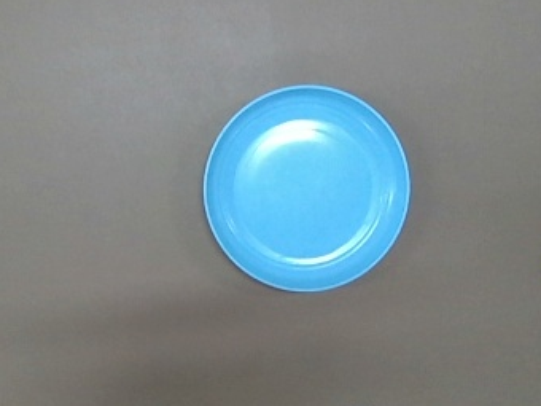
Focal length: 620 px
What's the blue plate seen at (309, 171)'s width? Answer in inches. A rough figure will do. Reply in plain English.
The true width of the blue plate seen at (309, 171) is 8 inches.

